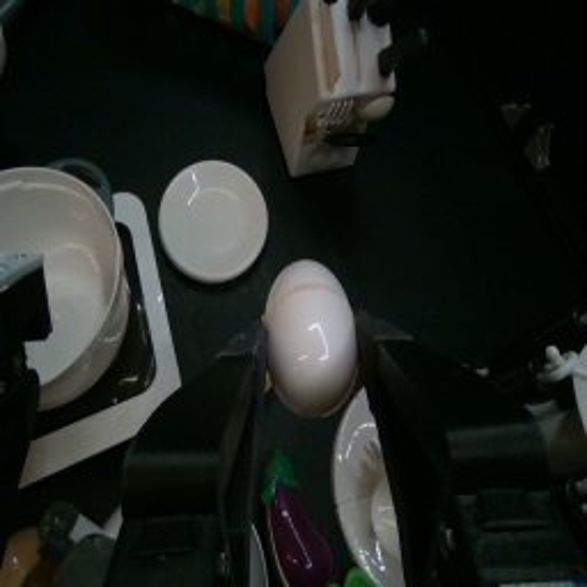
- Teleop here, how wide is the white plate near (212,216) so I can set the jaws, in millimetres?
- roughly 102 mm
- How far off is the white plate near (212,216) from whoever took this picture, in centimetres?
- roughly 35.0 cm
